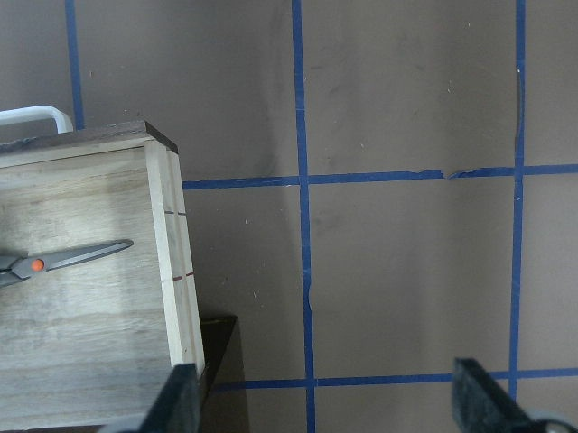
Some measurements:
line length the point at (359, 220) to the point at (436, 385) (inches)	9
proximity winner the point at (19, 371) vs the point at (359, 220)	point at (19, 371)
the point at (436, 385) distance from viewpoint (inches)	19
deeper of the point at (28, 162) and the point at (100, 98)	point at (100, 98)
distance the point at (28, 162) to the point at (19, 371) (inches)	7
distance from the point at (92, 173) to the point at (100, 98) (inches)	5
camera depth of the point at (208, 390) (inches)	13
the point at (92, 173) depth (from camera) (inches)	14
